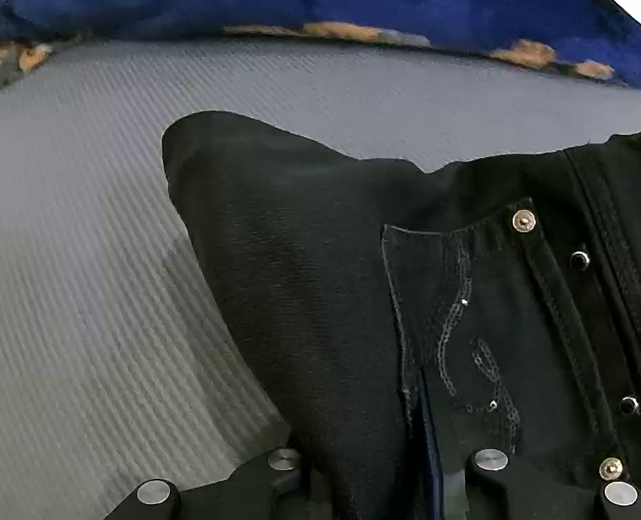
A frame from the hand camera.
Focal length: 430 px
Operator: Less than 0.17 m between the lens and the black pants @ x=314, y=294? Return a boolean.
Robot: true
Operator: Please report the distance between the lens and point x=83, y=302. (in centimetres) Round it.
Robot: about 20 cm
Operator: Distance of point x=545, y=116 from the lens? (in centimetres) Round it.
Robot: about 33 cm
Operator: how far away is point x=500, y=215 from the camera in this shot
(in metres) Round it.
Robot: about 0.16 m
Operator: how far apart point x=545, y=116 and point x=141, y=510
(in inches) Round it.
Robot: about 15 in
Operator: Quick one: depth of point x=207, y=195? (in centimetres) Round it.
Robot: about 12 cm
